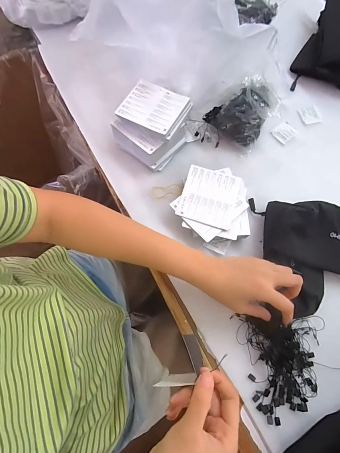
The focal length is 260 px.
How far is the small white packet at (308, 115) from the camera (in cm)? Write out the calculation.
Edge pixels: (300, 119), (319, 113)
Real span ≈ 4.1 cm
Span in pixels = √((319 - 300)² + (119 - 113)²) = 20 px
Depth = focal length · real span / span in pixels = 260 · 4.1 / 20 = 53.3 cm
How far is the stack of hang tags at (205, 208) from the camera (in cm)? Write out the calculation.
Edge pixels: (170, 204), (247, 204)
Real span ≈ 13.2 cm
Span in pixels = 247 - 170 = 77 px
Depth = focal length · real span / span in pixels = 260 · 13.2 / 77 = 44.6 cm
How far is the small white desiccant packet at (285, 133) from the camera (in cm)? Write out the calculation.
Edge pixels: (275, 139), (292, 126)
Real span ≈ 4.1 cm
Span in pixels = √((292 - 275)² + (139 - 126)²) = 21 px
Depth = focal length · real span / span in pixels = 260 · 4.1 / 21 = 50.8 cm
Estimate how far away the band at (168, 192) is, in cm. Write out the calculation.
Edge pixels: (150, 191), (182, 190)
Real span ≈ 5.6 cm
Span in pixels = √((182 - 150)² + (191 - 190)²) = 32 px
Depth = focal length · real span / span in pixels = 260 · 5.6 / 32 = 45.5 cm
